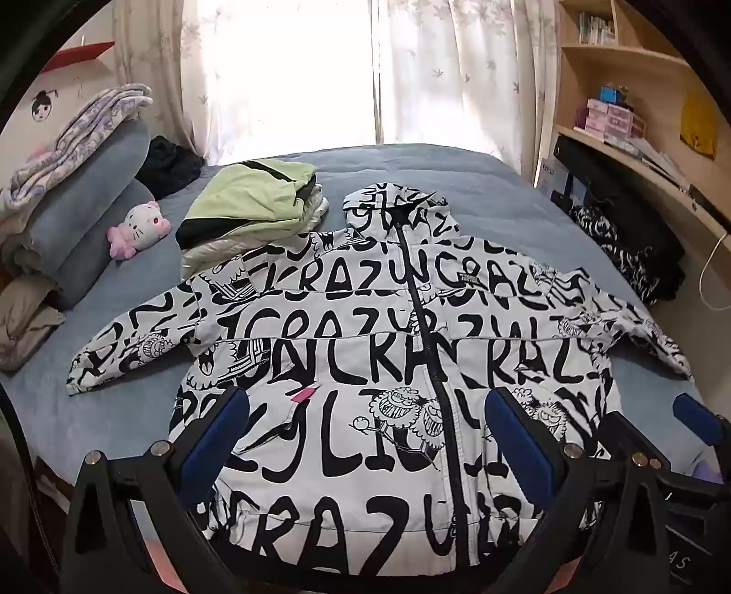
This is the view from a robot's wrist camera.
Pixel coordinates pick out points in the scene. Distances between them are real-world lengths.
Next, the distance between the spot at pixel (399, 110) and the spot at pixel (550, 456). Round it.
Straight-line distance, the spot at pixel (399, 110) to the spot at pixel (550, 456): 142 cm.
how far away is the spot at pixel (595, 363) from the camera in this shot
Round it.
Seen from the camera, the spot at pixel (595, 363) lies at a depth of 31 cm.
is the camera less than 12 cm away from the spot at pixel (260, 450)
No
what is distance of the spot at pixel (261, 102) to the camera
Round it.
The depth of the spot at pixel (261, 102) is 100 cm.
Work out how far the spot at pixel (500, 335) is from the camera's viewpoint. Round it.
The spot at pixel (500, 335) has a depth from the camera of 38 cm.
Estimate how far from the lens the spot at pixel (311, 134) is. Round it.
The estimated depth of the spot at pixel (311, 134) from the camera is 116 cm.
